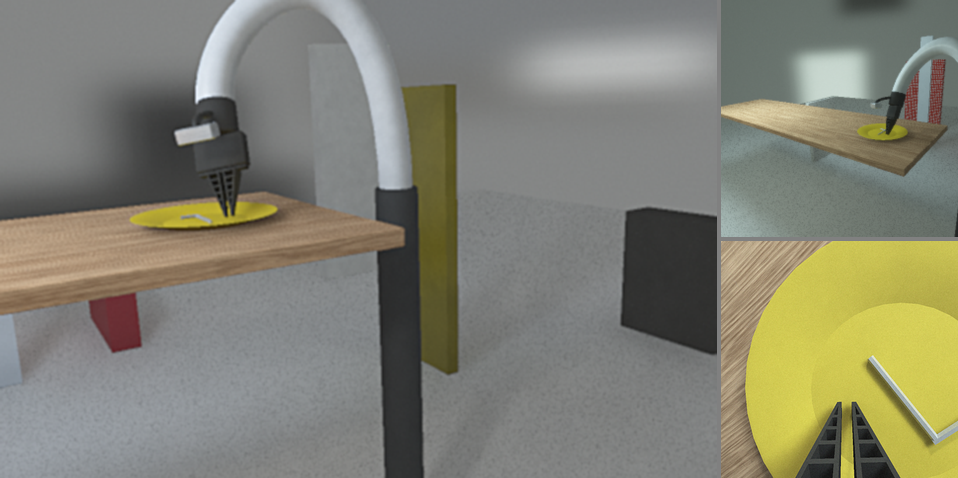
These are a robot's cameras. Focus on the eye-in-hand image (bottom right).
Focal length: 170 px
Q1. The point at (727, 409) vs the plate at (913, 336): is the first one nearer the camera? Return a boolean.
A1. False

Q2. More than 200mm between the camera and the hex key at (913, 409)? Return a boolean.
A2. False

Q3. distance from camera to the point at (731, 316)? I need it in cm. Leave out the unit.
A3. 16.4

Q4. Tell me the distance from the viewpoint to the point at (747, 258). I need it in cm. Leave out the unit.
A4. 15.7

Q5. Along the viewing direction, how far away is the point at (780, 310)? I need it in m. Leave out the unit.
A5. 0.136

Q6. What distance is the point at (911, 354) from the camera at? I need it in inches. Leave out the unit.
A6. 5.0

